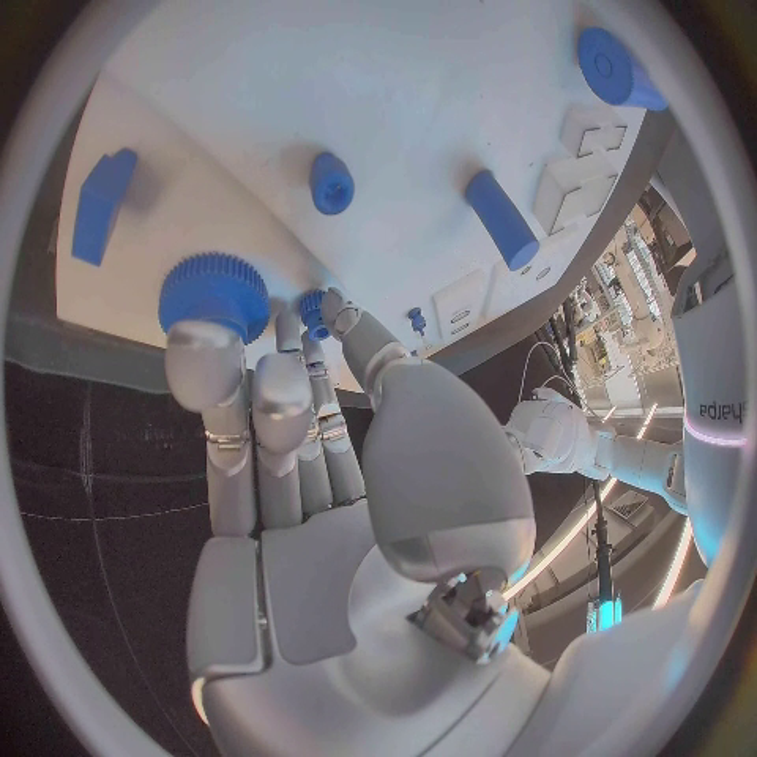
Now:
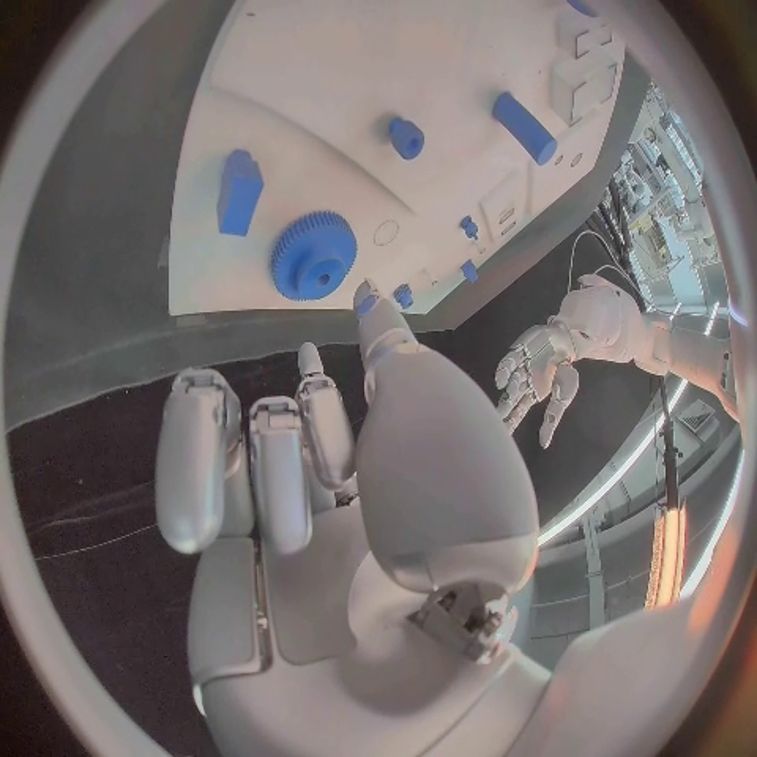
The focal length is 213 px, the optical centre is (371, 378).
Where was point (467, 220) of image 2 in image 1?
[416, 311]
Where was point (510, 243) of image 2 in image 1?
[458, 343]
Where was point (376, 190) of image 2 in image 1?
[300, 247]
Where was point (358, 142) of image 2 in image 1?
[267, 172]
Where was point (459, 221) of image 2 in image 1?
[407, 311]
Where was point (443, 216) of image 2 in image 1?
[386, 301]
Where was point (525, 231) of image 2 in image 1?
[477, 333]
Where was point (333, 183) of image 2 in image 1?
[242, 223]
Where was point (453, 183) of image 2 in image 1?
[402, 266]
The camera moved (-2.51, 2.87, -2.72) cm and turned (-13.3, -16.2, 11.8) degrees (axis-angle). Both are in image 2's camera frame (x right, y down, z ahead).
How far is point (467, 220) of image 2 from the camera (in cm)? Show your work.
Match in image 1: (416, 311)
Lens distortion: too large to triangulate
Depth by eye ≈ 18.6 cm
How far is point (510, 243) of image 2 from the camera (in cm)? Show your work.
Match in image 1: (458, 343)
Lens distortion: too large to triangulate
Depth by eye ≈ 30.2 cm
